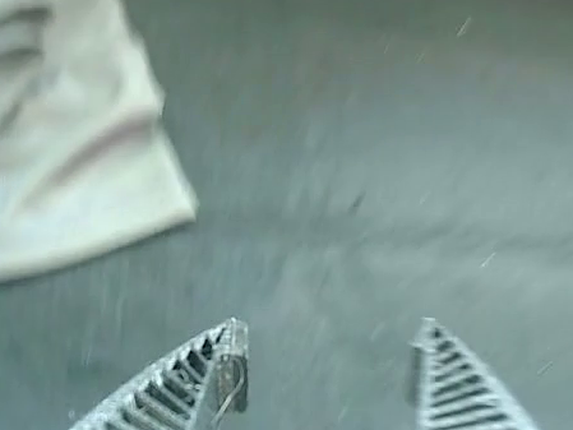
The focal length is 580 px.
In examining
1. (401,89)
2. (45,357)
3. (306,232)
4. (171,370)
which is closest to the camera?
(171,370)

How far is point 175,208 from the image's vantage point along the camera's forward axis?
0.227m

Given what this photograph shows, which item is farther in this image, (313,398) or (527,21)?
(527,21)

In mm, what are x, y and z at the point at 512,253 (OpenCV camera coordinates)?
(106, 18, 278)

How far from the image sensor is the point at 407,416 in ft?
0.730

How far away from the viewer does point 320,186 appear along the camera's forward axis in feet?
0.855

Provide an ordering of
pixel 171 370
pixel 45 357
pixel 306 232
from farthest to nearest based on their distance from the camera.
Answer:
pixel 306 232
pixel 45 357
pixel 171 370

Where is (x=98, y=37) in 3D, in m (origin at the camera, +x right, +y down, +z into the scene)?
(-0.080, -0.075, 0.247)

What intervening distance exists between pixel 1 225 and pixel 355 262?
138 mm

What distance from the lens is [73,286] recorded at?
0.672ft

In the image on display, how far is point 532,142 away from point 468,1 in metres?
0.102

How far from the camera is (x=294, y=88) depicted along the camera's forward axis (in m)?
0.285

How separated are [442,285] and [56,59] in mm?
188

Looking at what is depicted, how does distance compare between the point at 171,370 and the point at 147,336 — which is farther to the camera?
the point at 147,336

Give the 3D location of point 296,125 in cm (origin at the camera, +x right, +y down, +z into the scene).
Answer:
(0.5, -4.2, 27.4)

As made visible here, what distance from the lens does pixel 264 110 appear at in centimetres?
27.2

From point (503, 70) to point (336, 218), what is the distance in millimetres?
158

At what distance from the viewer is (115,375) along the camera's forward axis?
19.5 centimetres

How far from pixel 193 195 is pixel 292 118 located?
0.220 ft

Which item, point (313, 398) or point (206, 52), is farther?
point (206, 52)

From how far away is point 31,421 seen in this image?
18.0 centimetres

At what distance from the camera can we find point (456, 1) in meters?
0.359

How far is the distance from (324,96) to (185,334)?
140mm
